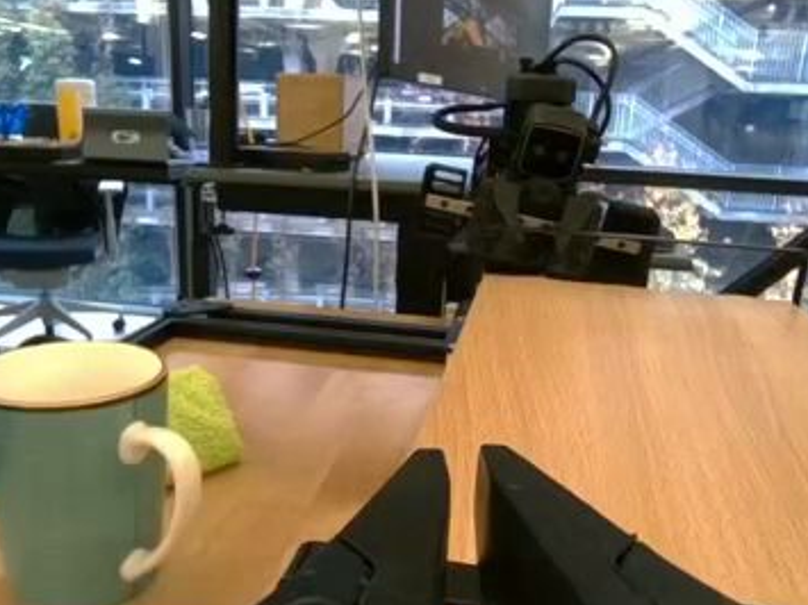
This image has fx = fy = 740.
Question: Lateral shift needed to align the end effector with the handle at [144, 437]?
Answer: left 0.130 m

Question: fingertips to the handle at [144, 437], forward component along the gripper's axis only?
Answer: 0.216 m

